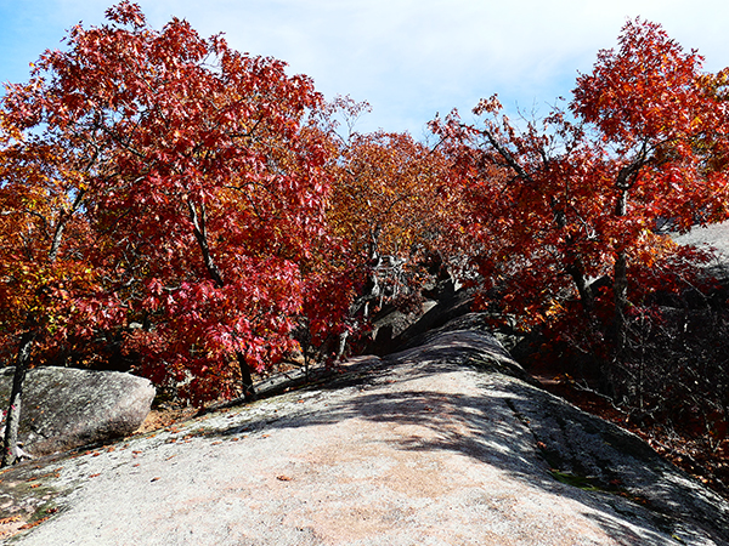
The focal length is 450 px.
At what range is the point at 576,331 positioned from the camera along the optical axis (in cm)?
1107

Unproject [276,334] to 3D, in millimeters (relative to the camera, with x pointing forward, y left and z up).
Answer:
(8374, 1624, -1142)

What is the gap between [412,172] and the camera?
1867 cm

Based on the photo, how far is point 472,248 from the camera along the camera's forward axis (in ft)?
69.8

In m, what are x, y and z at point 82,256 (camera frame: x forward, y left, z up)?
(12.38, 7.57, 0.44)

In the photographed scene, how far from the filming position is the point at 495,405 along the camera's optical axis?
767 cm

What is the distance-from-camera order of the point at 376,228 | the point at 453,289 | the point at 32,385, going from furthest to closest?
1. the point at 453,289
2. the point at 376,228
3. the point at 32,385

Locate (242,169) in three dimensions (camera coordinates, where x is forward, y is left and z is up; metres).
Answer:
(8.12, 2.18, 1.87)

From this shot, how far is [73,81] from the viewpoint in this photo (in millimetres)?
8170

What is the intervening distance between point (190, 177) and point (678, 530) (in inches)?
310

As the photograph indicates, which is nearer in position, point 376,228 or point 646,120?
point 646,120

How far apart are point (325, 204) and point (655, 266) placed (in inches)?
355

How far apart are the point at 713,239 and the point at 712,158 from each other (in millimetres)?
7965

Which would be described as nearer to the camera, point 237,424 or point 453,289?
point 237,424

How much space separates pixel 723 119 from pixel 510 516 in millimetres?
9056

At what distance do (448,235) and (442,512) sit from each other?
17.4 m

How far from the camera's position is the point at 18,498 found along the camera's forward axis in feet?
18.5

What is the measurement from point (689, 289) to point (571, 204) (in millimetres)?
5445

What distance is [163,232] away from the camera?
868 cm

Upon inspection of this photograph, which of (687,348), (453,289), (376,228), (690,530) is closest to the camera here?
(690,530)

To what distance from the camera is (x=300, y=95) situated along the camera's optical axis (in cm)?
893

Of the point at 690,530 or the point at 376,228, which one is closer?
the point at 690,530

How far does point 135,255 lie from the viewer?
1203cm
